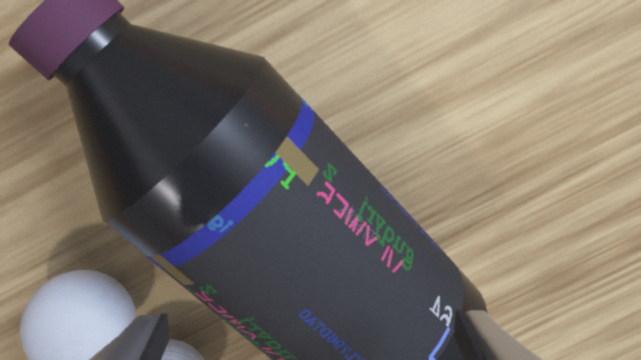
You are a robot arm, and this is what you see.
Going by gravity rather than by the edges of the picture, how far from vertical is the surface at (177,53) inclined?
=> 25°
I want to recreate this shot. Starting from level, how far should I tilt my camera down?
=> 67°
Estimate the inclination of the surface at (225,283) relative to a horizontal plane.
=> 24°
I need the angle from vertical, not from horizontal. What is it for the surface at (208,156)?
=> 74°
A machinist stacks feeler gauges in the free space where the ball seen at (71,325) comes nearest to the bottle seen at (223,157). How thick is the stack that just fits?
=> 0.032 meters
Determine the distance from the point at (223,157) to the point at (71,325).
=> 0.095 meters
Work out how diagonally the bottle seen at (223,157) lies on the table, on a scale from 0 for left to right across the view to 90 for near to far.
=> 49°
